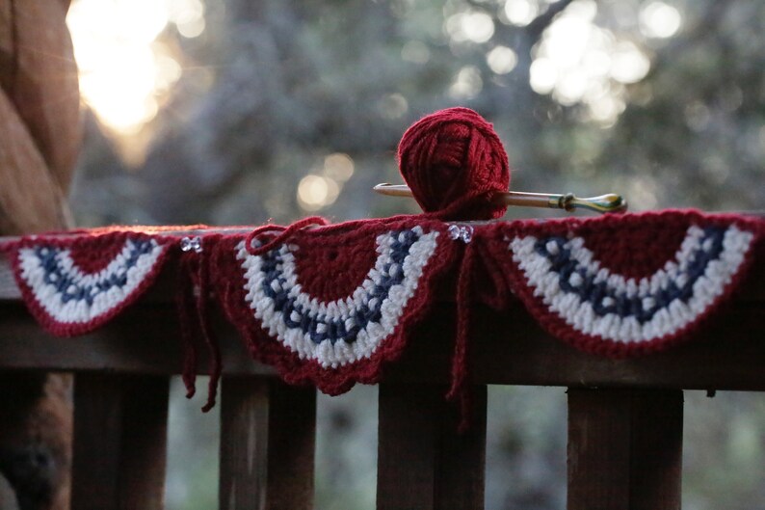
The loose yarn tail at x=463, y=340 measures 7mm across.
The real-world distance between the crochet bunting at x=624, y=275 and the ball of red yarn at x=455, y=165 is approximately 139mm.
The ball of red yarn at x=455, y=165 is approximately 63mm in width.
Judging from the image, the crochet bunting at x=624, y=275 is about 130mm long.
Lengthwise, the loose yarn tail at x=463, y=340 comes in at around 108mm.
